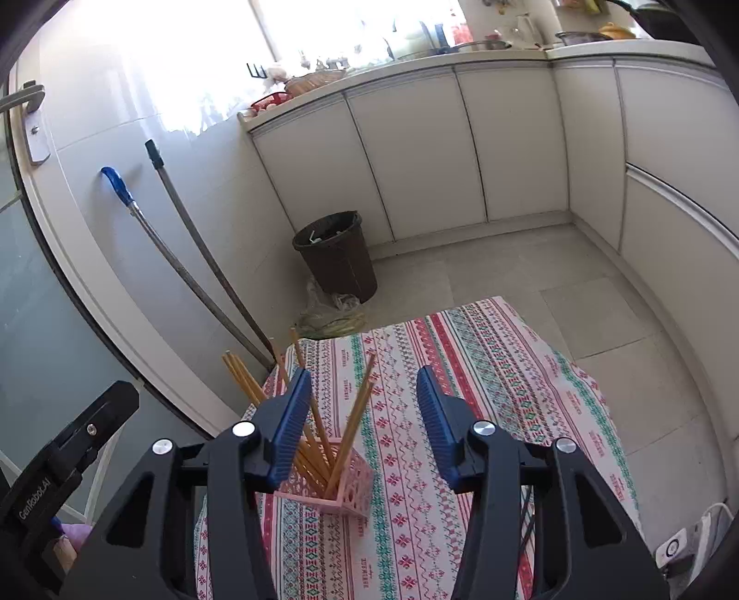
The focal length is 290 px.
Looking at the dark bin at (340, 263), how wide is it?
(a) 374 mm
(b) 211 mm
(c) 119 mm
b
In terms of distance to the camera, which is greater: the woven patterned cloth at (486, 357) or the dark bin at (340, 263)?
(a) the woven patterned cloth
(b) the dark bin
b
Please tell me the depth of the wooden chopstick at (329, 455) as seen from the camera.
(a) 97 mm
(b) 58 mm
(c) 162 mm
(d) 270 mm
d
